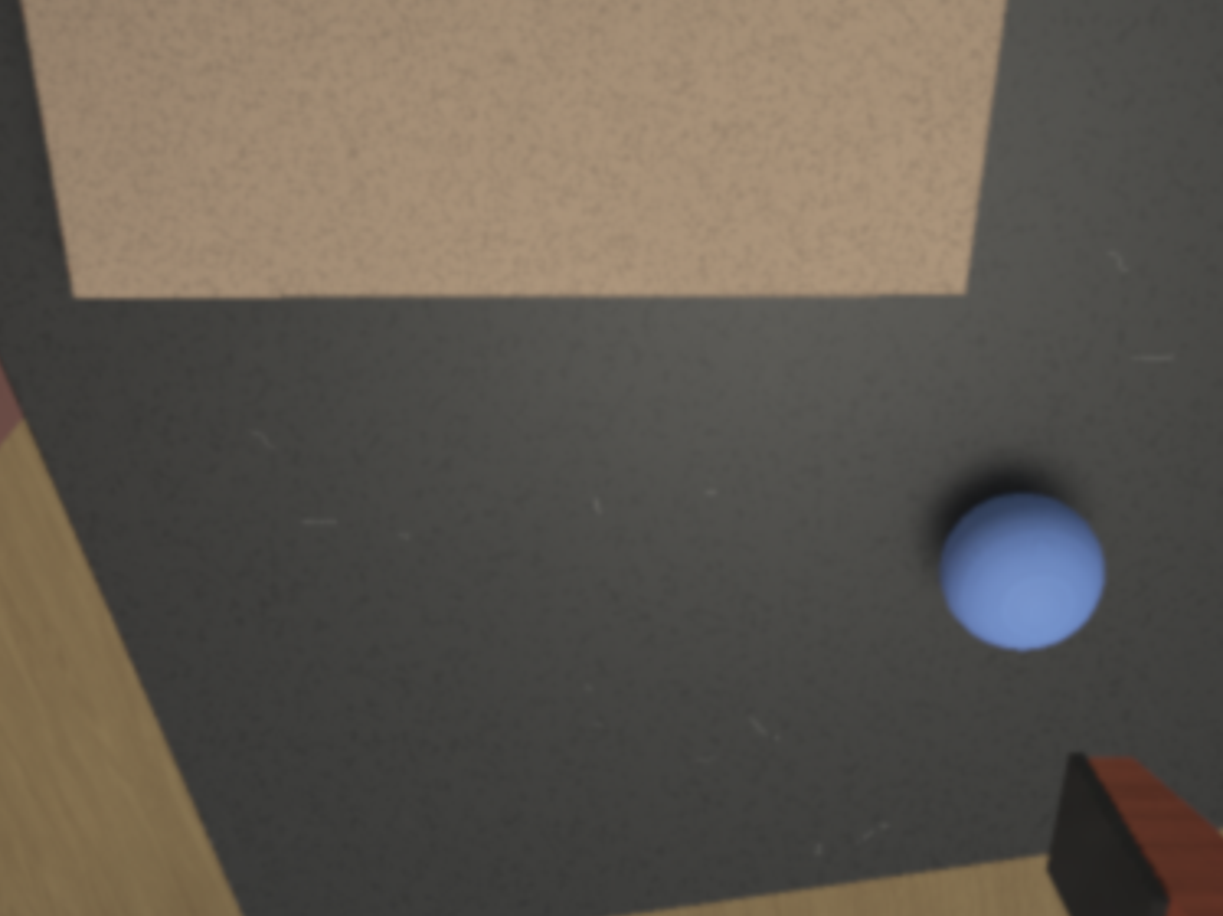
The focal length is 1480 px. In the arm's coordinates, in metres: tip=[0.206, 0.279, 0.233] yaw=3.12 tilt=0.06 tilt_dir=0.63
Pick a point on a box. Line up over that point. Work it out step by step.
Box: pixel (515, 125)
Spot straight below the gripper: (532, 81)
Error right in the image ≈ -0.004 m
Error up in the image ≈ -0.010 m
Image right, in the arm's axes = (cos(yaw), sin(yaw)) = (cos(3.12), sin(3.12)) = (-1.000, 0.022)
Image up, in the arm's axes = (-sin(yaw), cos(yaw)) = (-0.022, -1.000)
Move = error right × image right + error up × image up = -0.004 × (-1.000, 0.022) + (-0.010) × (-0.022, -1.000) = (0.004, 0.010) m
Target = tip + move = (0.206, 0.279) + (0.004, 0.010) = (0.210, 0.289) m
Distance to move = √(0.004² + 0.010²) = 0.011 m
Already lined up (within 0.02 m)? 0.011 < 0.02, so yes
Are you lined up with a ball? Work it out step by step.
Ball: pixel (1021, 570)
Spot straight below the gripper: (532, 81)
Error right in the image ≈ 0.129 m
Error up in the image ≈ -0.121 m
Image right, in the arm's axes = (cos(yaw), sin(yaw)) = (cos(3.12), sin(3.12)) = (-1.000, 0.022)
Image up, in the arm's axes = (-sin(yaw), cos(yaw)) = (-0.022, -1.000)
Move = error right × image right + error up × image up = 0.129 × (-1.000, 0.022) + (-0.121) × (-0.022, -1.000) = (-0.126, 0.124) m
Target = tip + move = (0.206, 0.279) + (-0.126, 0.124) = (0.080, 0.403) m
Distance to move = √((-0.126)² + 0.124²) = 0.177 m
Lined up (within 0.02 m)? 0.177 ≥ 0.02, so no
